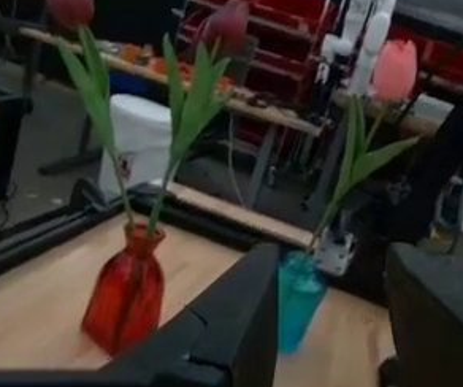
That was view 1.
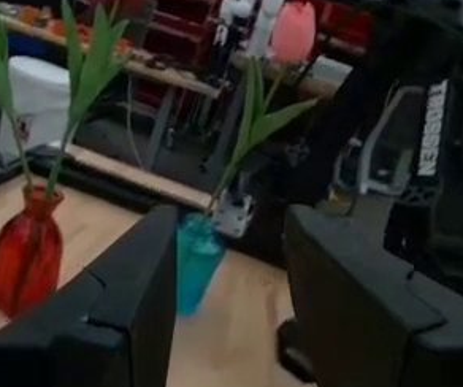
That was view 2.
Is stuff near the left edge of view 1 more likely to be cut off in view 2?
yes
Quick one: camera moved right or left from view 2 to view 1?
left
